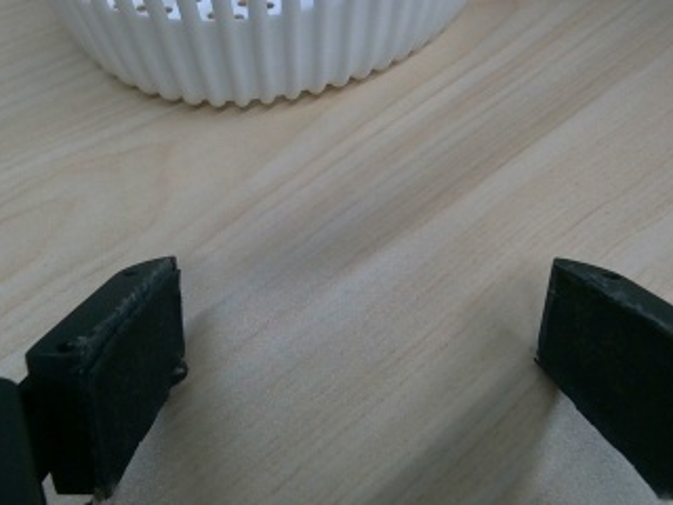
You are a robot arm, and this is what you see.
In the depth comparison of the point at [335, 407] and the point at [173, 106], the closer one is the point at [335, 407].
In camera coordinates, the point at [379, 341] has a depth of 110 mm.
The point at [474, 438] and the point at [379, 341] sit about 29 mm from each other.
The point at [430, 459] is at a depth of 98 mm.
Measured point to point, the point at [430, 459] and the point at [335, 407] are 23 mm apart.
Measured from the camera, the point at [568, 325] is 84 mm away.
Measured point to point, the point at [568, 325] and the point at [295, 392] are 58 mm apart.
From where the picture was taken, the point at [474, 438] is about 100 mm away.
